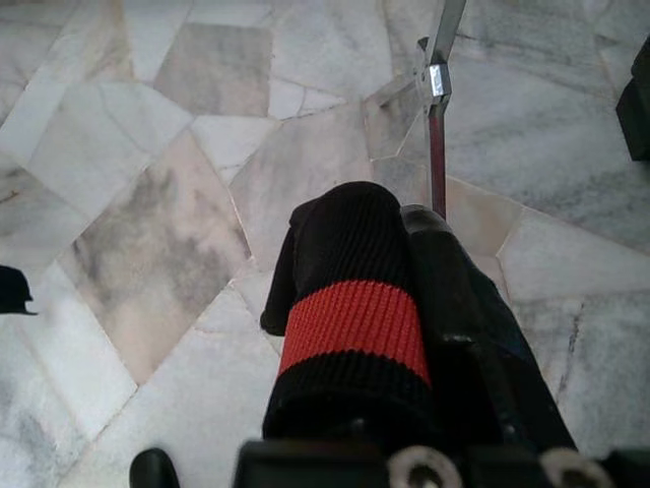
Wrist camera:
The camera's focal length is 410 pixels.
Between the point at [466, 136] and the point at [629, 364], the nearer to the camera turns out to be the point at [629, 364].
The direct distance between the point at [562, 39] and the point at [466, 136] works out to 323 mm.
The point at [562, 39] appears at a camera distance of 864 mm.
The camera sees the point at [364, 19] at a depth of 921 mm.
Looking at the point at [164, 271] and the point at [239, 68], what sits nearer the lens is the point at [164, 271].
